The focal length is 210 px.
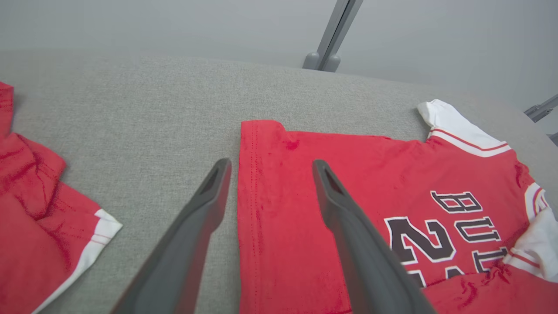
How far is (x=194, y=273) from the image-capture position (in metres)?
0.065

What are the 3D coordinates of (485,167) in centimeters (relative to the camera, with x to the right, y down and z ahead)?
(30.0, 2.2, 29.4)

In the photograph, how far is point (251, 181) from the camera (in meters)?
0.198

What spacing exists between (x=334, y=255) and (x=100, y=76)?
1.105ft

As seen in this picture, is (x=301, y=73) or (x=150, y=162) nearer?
(x=150, y=162)

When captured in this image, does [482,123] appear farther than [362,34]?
No

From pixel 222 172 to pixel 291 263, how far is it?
0.389ft

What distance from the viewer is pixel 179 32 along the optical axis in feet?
1.713

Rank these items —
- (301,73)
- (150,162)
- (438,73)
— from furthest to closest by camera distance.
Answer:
1. (438,73)
2. (301,73)
3. (150,162)

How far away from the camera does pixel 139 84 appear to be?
0.850ft

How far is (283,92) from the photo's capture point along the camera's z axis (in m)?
0.300

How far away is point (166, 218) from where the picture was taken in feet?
0.580

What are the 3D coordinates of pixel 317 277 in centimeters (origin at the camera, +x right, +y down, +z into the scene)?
(3.2, 10.2, 17.2)

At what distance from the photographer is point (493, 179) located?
0.283 metres

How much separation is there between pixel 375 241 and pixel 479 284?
23.3 centimetres

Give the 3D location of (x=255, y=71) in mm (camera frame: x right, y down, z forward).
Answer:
(-34, -122, 321)

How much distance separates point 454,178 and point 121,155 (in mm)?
382

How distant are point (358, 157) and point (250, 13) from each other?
45.1 cm

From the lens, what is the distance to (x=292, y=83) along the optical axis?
32.0cm

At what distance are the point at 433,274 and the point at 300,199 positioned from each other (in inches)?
5.59

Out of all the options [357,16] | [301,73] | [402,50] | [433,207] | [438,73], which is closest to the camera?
[433,207]

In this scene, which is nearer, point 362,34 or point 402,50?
point 362,34

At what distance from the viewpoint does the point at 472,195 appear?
25.5 cm
